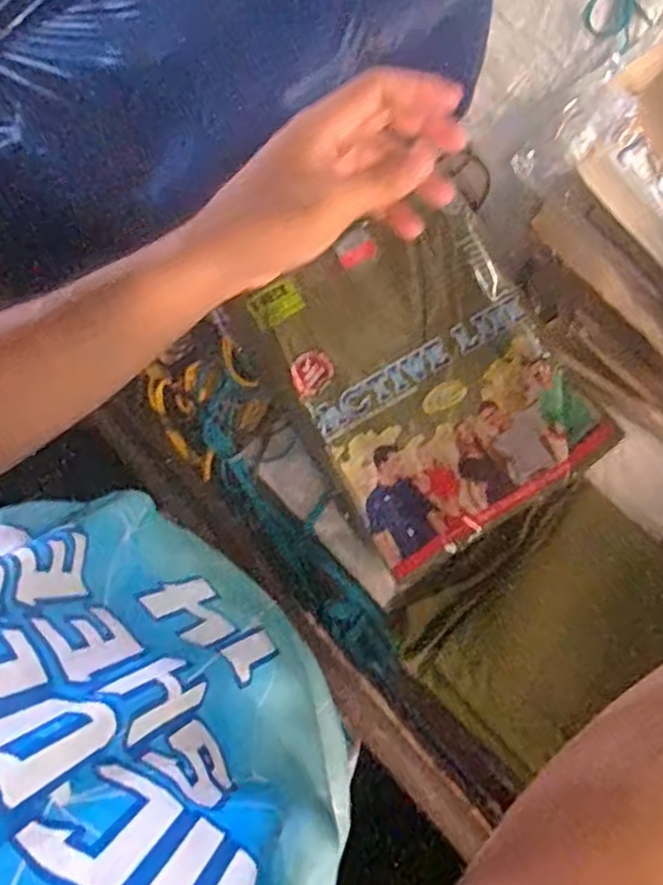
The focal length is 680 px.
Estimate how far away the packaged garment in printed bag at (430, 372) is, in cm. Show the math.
Opposite edges: (343, 237), (520, 507)
Actual size ~ 25.5 cm
Size in the image = sqrt((520 - 343)**2 + (507 - 237)**2) = 323 px
Depth = focal length * actual size / size in the image = 680 * 25.5 / 323 = 53.7 cm
